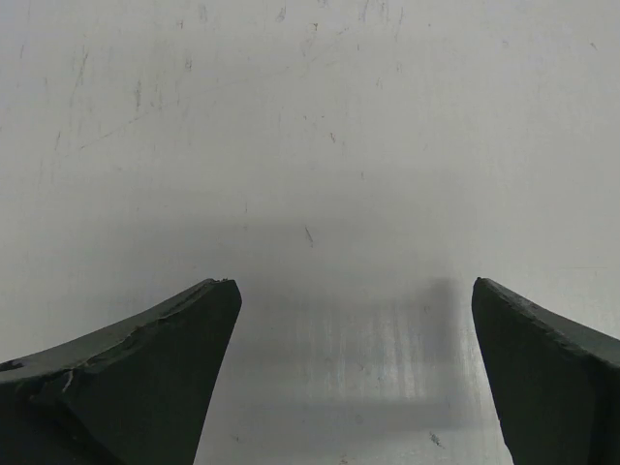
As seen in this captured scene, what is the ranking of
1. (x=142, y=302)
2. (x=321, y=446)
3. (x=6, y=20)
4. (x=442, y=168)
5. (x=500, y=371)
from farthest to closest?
(x=6, y=20)
(x=442, y=168)
(x=142, y=302)
(x=321, y=446)
(x=500, y=371)

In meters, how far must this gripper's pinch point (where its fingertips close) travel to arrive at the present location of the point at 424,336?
0.051

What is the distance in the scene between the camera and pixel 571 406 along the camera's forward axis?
78 mm

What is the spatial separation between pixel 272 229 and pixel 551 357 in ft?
0.433

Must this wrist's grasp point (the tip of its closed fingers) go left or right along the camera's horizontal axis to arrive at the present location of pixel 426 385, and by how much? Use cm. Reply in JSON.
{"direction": "right", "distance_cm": 3.4}

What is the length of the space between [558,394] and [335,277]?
0.111 meters

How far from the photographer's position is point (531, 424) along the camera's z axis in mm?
96

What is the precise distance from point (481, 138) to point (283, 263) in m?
0.119

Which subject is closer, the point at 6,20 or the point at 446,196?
the point at 446,196

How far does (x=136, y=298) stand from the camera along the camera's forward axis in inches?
7.29

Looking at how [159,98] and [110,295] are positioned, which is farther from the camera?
[159,98]

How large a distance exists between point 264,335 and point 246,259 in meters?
0.035

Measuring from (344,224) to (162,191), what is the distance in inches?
3.39

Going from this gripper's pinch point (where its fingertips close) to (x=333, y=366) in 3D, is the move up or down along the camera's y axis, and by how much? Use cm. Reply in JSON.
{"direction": "down", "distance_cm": 3.5}

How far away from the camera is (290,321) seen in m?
0.179

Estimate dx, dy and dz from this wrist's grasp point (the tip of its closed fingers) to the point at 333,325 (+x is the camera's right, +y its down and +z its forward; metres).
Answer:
(-0.004, 0.019, 0.030)

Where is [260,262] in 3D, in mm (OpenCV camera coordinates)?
(-21, 13, 189)

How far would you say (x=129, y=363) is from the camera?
0.282 feet

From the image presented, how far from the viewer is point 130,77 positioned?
22.6cm

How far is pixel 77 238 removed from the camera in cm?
19.6

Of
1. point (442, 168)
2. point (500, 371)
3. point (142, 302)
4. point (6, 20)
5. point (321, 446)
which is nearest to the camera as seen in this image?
point (500, 371)

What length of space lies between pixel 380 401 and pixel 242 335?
6.2 centimetres

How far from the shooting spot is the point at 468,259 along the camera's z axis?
7.37 inches

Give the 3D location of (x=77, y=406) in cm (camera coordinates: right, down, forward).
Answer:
(-3.7, 2.8, 7.1)

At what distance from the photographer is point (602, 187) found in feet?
0.651

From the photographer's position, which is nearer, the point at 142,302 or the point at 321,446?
the point at 321,446

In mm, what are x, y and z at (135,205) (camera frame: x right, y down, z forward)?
(-79, -12, 201)
